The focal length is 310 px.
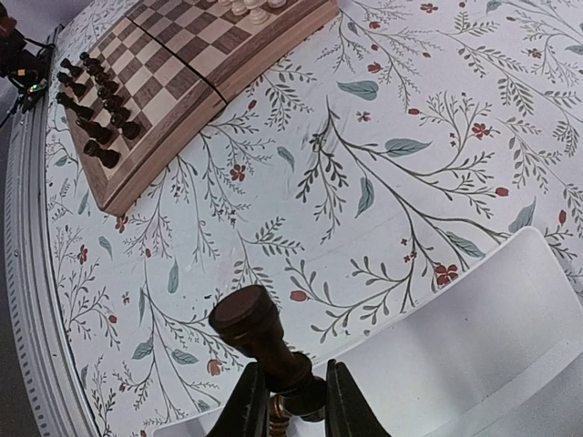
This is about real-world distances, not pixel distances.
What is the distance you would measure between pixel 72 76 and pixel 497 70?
1.617 feet

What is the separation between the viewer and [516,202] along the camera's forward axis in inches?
6.64

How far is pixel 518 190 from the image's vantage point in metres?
0.170

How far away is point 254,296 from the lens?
7.8 centimetres

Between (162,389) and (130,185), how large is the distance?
16.8 centimetres

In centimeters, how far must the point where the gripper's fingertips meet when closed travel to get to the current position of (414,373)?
10.4

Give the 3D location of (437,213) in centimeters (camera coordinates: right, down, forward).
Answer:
(9.2, -0.2, 18.3)

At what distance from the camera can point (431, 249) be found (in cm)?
17.8

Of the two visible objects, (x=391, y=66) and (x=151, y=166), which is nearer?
(x=391, y=66)

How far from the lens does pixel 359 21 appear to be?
0.801ft

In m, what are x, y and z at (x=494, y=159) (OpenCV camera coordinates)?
(0.138, -0.039, 0.180)

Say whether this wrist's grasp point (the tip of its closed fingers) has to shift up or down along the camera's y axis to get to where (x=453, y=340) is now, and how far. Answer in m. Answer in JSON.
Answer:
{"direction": "down", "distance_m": 0.021}

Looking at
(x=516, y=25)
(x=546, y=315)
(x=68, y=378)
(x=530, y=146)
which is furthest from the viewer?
(x=68, y=378)

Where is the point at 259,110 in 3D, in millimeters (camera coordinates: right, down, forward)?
(-28, -86, 242)

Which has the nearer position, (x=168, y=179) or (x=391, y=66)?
(x=391, y=66)

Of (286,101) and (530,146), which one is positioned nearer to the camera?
(530,146)

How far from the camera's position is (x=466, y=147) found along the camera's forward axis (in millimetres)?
188

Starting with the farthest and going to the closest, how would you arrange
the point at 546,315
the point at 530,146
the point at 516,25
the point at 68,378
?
the point at 68,378 → the point at 516,25 → the point at 530,146 → the point at 546,315

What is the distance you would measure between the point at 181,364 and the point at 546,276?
257 mm

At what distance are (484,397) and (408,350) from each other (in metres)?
0.060

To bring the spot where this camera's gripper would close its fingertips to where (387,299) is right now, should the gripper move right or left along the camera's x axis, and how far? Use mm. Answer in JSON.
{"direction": "right", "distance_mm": 56}

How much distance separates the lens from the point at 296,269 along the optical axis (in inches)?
7.81

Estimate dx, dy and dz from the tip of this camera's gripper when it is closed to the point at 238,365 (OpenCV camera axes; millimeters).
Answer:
(-38, 48, 97)

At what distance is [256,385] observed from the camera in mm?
74

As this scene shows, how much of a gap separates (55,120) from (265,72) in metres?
0.348

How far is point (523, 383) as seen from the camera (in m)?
0.134

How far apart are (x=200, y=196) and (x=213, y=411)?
0.162 m
